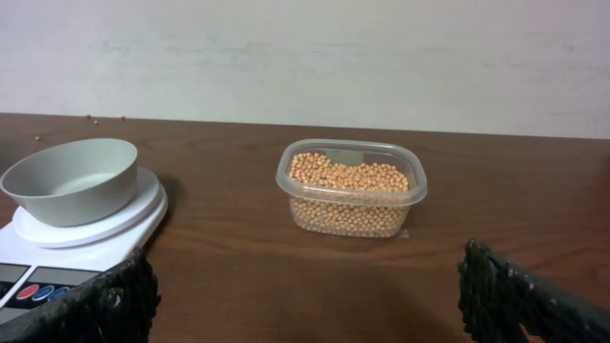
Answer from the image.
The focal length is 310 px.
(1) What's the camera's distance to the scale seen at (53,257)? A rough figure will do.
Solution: 29 cm.
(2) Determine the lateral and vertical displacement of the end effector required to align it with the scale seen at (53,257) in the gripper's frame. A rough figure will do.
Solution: 23 cm left / 12 cm down.
